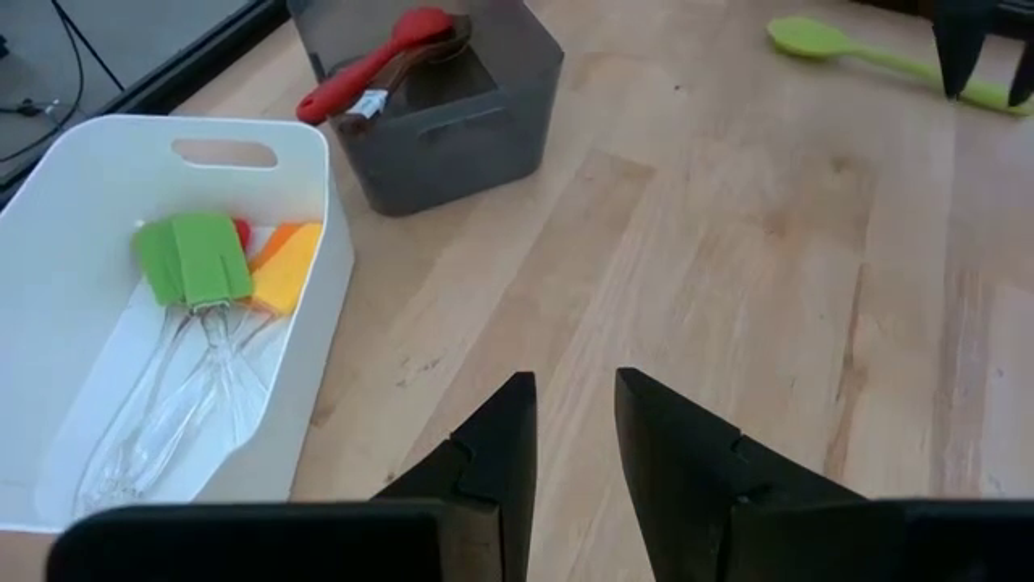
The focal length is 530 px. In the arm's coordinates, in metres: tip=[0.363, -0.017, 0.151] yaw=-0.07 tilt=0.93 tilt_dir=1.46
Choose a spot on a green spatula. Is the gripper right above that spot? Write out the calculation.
Green spatula: pixel (191, 257)
Spot straight below the gripper: (525, 525)
Gap right in the picture ≈ -0.182 m
Gap up in the picture ≈ 0.129 m
Picture right, in the arm's axes = (cos(yaw), sin(yaw)) = (cos(-0.07), sin(-0.07)) = (0.998, -0.070)
Picture up, in the arm's axes = (-sin(yaw), cos(yaw)) = (0.070, 0.998)
Move = gap right × picture right + gap up × picture up = -0.182 × (0.998, -0.070) + 0.129 × (0.070, 0.998) = (-0.173, 0.141) m
Target = tip + move = (0.363, -0.017) + (-0.173, 0.141) = (0.190, 0.124) m
Distance to move = √((-0.173)² + 0.141²) = 0.223 m
Lined up (within 0.02 m)? 0.223 ≥ 0.02, so no
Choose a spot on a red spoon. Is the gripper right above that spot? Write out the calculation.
Red spoon: pixel (375, 60)
Spot straight below the gripper: (525, 525)
Gap right in the picture ≈ -0.096 m
Gap up in the picture ≈ 0.255 m
Picture right, in the arm's axes = (cos(yaw), sin(yaw)) = (cos(-0.07), sin(-0.07)) = (0.998, -0.070)
Picture up, in the arm's axes = (-sin(yaw), cos(yaw)) = (0.070, 0.998)
Move = gap right × picture right + gap up × picture up = -0.096 × (0.998, -0.070) + 0.255 × (0.070, 0.998) = (-0.078, 0.261) m
Target = tip + move = (0.363, -0.017) + (-0.078, 0.261) = (0.285, 0.244) m
Distance to move = √((-0.078)² + 0.261²) = 0.272 m
Lined up (within 0.02 m)? 0.272 ≥ 0.02, so no
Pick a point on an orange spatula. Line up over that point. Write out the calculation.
Orange spatula: pixel (285, 269)
Spot straight below the gripper: (525, 525)
Gap right in the picture ≈ -0.136 m
Gap up in the picture ≈ 0.131 m
Picture right, in the arm's axes = (cos(yaw), sin(yaw)) = (cos(-0.07), sin(-0.07)) = (0.998, -0.070)
Picture up, in the arm's axes = (-sin(yaw), cos(yaw)) = (0.070, 0.998)
Move = gap right × picture right + gap up × picture up = -0.136 × (0.998, -0.070) + 0.131 × (0.070, 0.998) = (-0.127, 0.140) m
Target = tip + move = (0.363, -0.017) + (-0.127, 0.140) = (0.236, 0.123) m
Distance to move = √((-0.127)² + 0.140²) = 0.189 m
Lined up already (within 0.02 m)? 0.189 ≥ 0.02, so no
